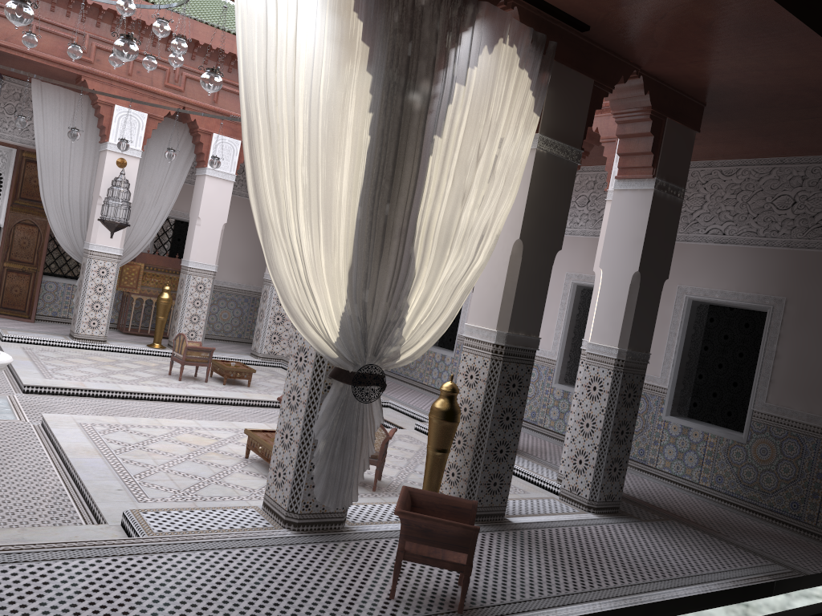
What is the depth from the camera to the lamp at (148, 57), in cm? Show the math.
Edges: (159, 5), (146, 70)
Physical span across the line of sight ≈ 36.0 cm
Span in pixels = √((159 - 146)² + (70 - 5)²) = 66 px
Focal length ≈ 710 px
Distance from the camera = focal length · physical span / span in pixels = 710 · 36.0 / 66 = 387.3 cm
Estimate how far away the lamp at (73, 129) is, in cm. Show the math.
Edges: (81, 90), (78, 139)
Physical span across the line of sight ≈ 32.7 cm
Span in pixels = √((81 - 78)² + (139 - 90)²) = 49 px
Distance from the camera = focal length · physical span / span in pixels = 710 · 32.7 / 49 = 473.8 cm
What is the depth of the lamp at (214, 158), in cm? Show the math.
Edges: (221, 119), (218, 167)
Physical span across the line of sight ≈ 32.2 cm
Span in pixels = √((221 - 218)² + (167 - 119)²) = 48 px
Distance from the camera = focal length · physical span / span in pixels = 710 · 32.2 / 48 = 476.3 cm
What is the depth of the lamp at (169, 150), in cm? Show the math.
Edges: (178, 109), (170, 162)
Physical span across the line of sight ≈ 35.7 cm
Span in pixels = √((178 - 170)² + (162 - 109)²) = 54 px
Distance from the camera = focal length · physical span / span in pixels = 710 · 35.7 / 54 = 469.4 cm
